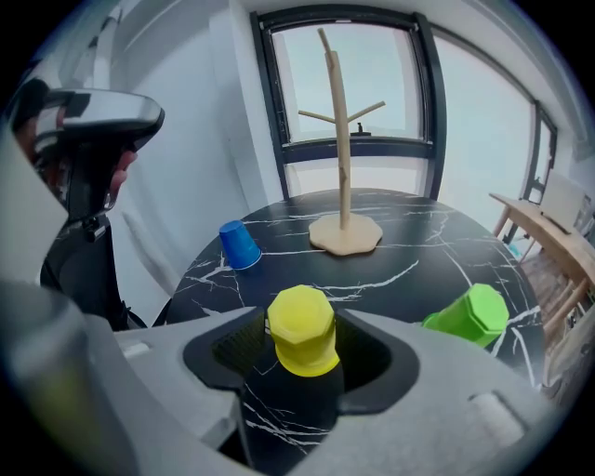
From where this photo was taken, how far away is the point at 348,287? 18.6 cm
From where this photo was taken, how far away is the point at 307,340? 8.5 cm
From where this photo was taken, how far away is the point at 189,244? 74.9 cm
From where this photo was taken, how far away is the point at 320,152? 67.0 cm
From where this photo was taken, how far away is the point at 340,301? 17.1 cm
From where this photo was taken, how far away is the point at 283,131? 61.2 cm
